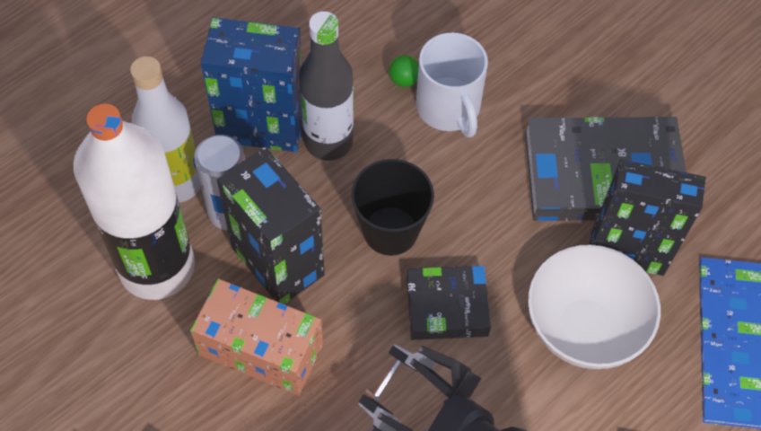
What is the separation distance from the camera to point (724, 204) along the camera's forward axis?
1366mm

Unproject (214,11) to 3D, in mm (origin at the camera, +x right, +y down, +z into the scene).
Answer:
(-215, -265, 1487)

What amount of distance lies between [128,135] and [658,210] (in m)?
0.546

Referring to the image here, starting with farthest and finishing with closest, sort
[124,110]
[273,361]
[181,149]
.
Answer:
[124,110] → [181,149] → [273,361]

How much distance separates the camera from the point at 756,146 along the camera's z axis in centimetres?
140.5

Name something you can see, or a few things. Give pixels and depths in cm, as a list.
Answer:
- bowl (593, 307): 129.6 cm
- bottle (134, 205): 110.3 cm

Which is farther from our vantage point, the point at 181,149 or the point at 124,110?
the point at 124,110

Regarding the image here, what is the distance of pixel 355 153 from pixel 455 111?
131mm

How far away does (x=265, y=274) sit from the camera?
1.259 metres

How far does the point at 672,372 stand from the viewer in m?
1.266

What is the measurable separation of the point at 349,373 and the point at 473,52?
41.4 cm

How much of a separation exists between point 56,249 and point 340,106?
368 millimetres

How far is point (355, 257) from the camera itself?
4.346 ft

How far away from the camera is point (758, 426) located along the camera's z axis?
123.7cm

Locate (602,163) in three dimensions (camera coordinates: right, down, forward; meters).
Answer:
(0.263, -0.061, 1.353)

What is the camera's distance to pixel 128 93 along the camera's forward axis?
142.4 cm

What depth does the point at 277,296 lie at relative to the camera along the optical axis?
127.3cm

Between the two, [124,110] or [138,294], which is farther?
[124,110]
